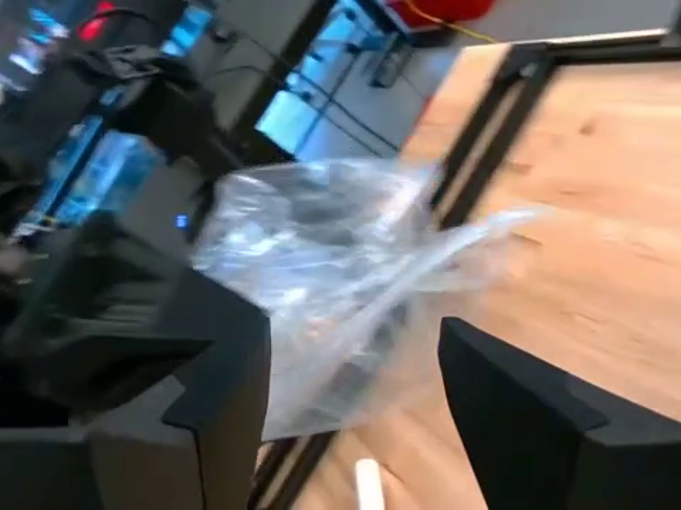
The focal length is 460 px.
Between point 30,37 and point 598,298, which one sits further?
point 30,37

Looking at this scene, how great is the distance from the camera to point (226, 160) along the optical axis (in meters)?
0.48

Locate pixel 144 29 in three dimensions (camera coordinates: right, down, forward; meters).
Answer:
(-0.345, -0.397, 0.782)

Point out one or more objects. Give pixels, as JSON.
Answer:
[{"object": "crumpled clear plastic bag", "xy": [335, 269]}]

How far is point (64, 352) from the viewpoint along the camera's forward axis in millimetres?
145

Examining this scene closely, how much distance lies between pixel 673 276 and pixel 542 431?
1.417 ft

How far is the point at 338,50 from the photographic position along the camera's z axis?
114.07 inches

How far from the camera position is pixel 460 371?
0.09 meters

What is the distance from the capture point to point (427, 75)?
2160 mm

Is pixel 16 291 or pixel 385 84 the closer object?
pixel 16 291

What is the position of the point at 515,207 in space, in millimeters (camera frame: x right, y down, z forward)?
(207, -56, 557)

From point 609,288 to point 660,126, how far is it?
0.592ft

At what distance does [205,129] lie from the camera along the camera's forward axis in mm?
464

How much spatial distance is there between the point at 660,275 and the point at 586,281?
6.0 centimetres

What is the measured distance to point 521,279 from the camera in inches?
20.04

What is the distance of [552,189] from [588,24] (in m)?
1.48

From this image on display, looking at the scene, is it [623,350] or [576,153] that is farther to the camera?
[576,153]

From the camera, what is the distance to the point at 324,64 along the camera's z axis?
2.96m
